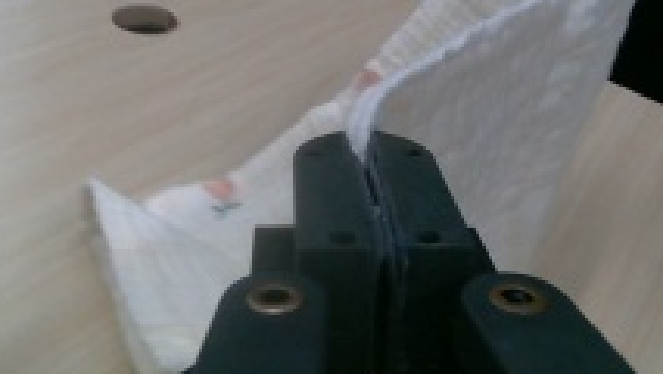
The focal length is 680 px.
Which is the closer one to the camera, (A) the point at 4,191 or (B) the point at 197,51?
(A) the point at 4,191

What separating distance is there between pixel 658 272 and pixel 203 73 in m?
0.305

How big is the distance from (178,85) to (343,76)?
123 mm

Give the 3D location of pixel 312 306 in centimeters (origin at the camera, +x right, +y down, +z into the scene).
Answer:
(-0.2, 1.2, 7.1)

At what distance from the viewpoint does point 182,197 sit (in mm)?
347

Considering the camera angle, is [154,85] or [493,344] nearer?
[493,344]

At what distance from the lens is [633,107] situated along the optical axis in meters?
0.549

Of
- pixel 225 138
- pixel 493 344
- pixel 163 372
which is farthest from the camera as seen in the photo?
pixel 225 138

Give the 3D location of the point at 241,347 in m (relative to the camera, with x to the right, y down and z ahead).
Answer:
(-0.009, 0.015, 0.065)

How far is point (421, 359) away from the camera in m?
0.080

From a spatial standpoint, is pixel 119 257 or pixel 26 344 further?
pixel 119 257

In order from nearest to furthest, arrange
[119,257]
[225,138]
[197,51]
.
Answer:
[119,257] < [225,138] < [197,51]

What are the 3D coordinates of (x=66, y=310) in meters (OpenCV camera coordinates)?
(-0.113, 0.053, 0.286)

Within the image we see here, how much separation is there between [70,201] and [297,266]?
11.26 inches

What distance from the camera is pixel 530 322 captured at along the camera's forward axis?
69 millimetres

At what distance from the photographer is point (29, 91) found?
399 millimetres

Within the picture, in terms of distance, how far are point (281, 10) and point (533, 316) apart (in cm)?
51.7

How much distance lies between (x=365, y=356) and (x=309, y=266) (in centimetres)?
1.2

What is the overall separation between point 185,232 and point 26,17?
0.245 metres

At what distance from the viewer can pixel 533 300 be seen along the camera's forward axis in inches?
2.88

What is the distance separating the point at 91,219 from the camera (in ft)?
1.080

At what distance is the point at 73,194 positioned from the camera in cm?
33.9

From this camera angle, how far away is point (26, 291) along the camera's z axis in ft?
0.945
